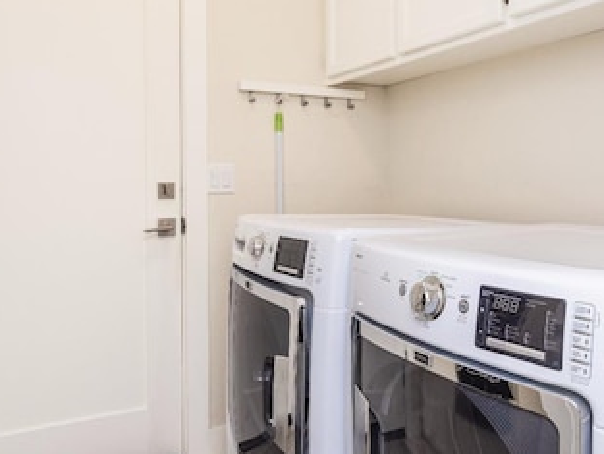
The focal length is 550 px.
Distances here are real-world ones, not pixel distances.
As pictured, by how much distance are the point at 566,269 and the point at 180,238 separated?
1.60 meters

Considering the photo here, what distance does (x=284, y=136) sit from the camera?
7.65ft

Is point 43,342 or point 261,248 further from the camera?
point 43,342

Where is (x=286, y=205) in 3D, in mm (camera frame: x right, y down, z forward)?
(-69, -101, 2362)

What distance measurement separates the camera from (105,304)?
205 cm

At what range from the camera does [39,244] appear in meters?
1.92

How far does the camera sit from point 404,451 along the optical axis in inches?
45.2

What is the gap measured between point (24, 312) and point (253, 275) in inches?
34.8

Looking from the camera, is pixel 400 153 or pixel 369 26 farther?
pixel 400 153

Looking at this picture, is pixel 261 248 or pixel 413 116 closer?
pixel 261 248

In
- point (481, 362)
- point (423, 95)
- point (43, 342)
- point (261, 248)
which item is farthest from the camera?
point (423, 95)

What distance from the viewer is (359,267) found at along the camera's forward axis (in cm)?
123

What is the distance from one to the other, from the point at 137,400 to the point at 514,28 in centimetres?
184

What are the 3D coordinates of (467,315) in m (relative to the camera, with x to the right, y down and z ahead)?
(0.26, 0.14, 0.91)

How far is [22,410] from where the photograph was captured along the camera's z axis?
195 centimetres

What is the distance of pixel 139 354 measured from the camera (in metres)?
2.13

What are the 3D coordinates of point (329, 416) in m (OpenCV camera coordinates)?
(0.06, 0.43, 1.34)

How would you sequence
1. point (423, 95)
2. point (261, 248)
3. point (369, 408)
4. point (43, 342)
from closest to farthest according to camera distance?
point (369, 408) < point (261, 248) < point (43, 342) < point (423, 95)

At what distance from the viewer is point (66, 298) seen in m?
1.98

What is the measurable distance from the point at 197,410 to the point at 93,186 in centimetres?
96

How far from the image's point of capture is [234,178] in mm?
2233

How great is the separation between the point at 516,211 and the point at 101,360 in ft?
5.23

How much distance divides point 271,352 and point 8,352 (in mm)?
995
